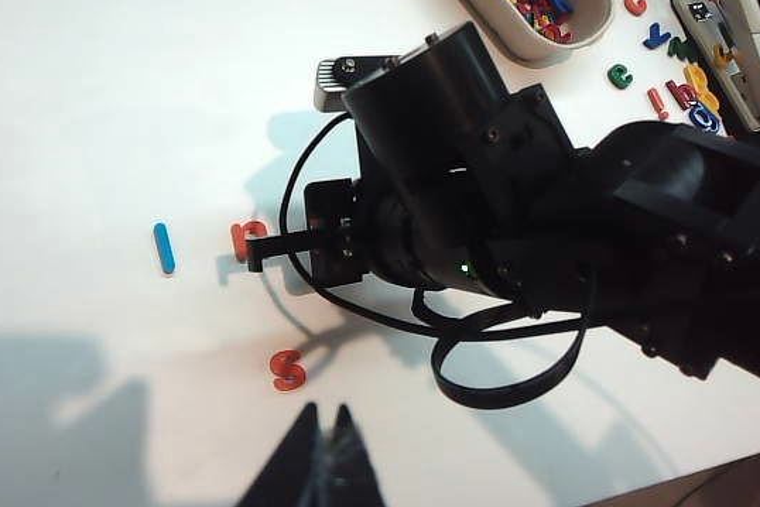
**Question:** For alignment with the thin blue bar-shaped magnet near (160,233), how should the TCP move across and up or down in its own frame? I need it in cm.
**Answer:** 13.4 to the left, 14.7 down

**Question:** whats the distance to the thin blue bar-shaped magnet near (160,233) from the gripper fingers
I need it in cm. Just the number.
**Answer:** 33.0

